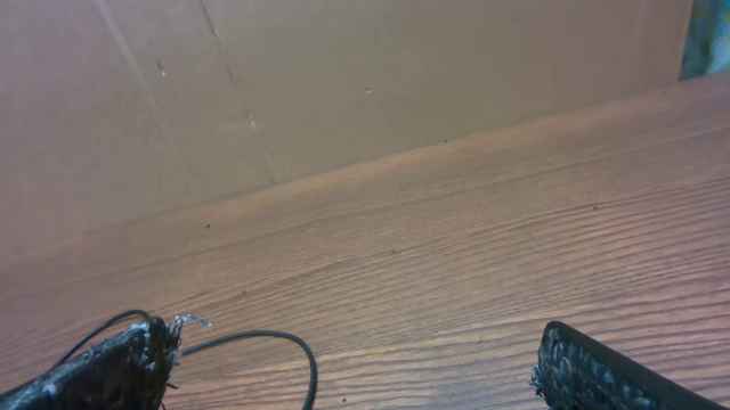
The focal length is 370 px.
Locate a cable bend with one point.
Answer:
(267, 334)

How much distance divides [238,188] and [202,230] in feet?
0.361

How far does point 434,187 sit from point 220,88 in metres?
0.359

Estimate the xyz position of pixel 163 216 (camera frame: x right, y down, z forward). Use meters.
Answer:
(-0.352, 0.024, 0.655)

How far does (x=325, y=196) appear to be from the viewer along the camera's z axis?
55.5 cm

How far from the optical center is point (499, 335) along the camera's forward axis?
0.277m

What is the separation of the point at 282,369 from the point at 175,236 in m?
0.362

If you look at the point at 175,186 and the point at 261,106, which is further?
the point at 175,186

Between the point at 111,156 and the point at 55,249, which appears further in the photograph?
the point at 55,249

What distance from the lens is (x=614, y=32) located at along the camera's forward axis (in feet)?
1.743

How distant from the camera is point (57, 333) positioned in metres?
0.434

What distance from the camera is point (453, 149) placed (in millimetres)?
573

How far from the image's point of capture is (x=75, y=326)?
0.438 m

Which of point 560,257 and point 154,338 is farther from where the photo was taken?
point 560,257

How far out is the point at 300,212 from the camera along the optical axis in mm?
533

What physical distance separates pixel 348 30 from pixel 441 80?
0.519 feet

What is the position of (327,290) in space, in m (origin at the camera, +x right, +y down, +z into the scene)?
(-0.034, 0.088, 0.371)

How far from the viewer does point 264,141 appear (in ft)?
2.002
